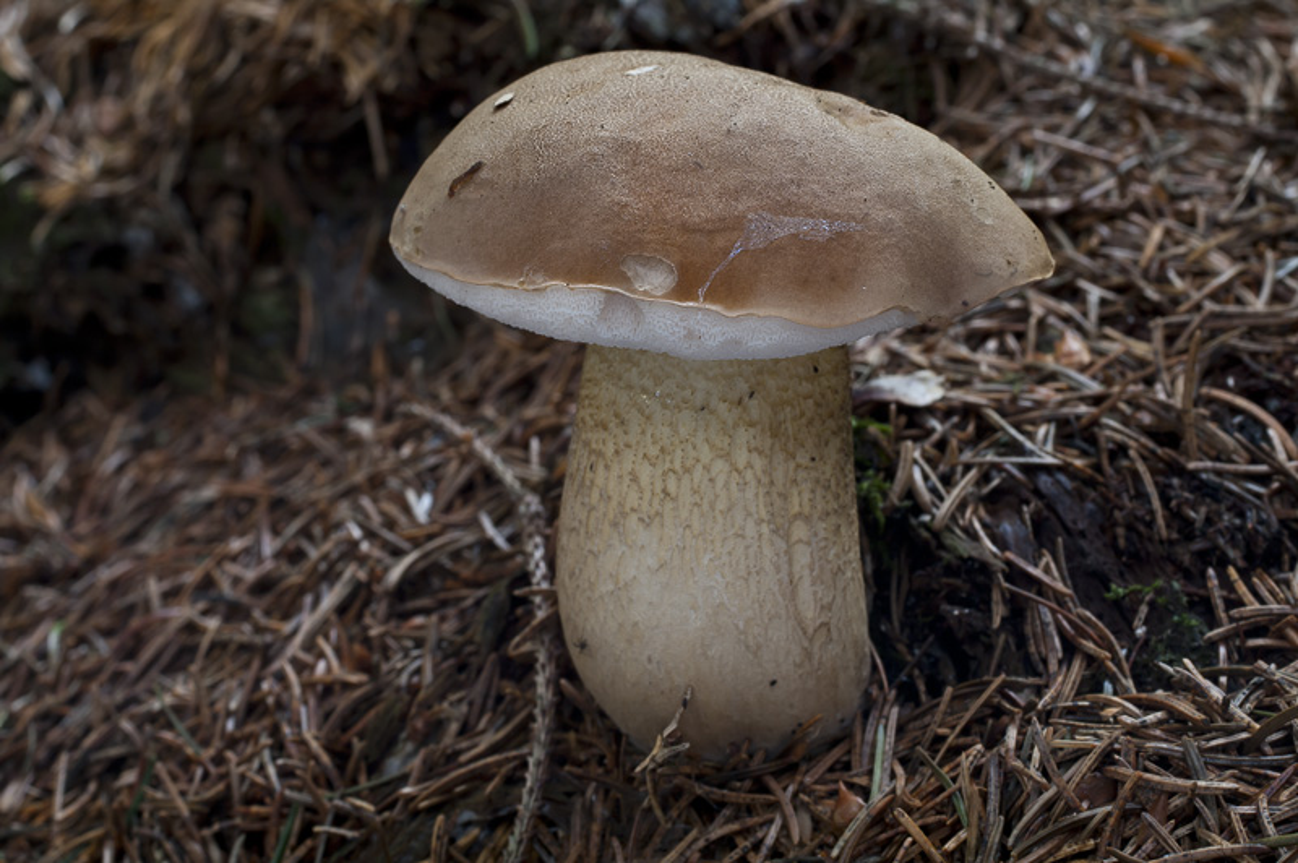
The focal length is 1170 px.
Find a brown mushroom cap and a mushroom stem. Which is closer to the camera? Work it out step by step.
Brown mushroom cap: pixel (703, 213), depth ≈ 17.4 cm
Mushroom stem: pixel (713, 547), depth ≈ 21.1 cm
Depths: 17.4 < 21.1
Answer: brown mushroom cap
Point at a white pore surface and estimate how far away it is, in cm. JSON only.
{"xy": [649, 320], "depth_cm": 17.6}
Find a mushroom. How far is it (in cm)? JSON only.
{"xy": [708, 354], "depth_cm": 18.0}
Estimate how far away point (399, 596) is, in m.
0.280
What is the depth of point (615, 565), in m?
0.217
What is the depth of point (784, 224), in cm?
17.4
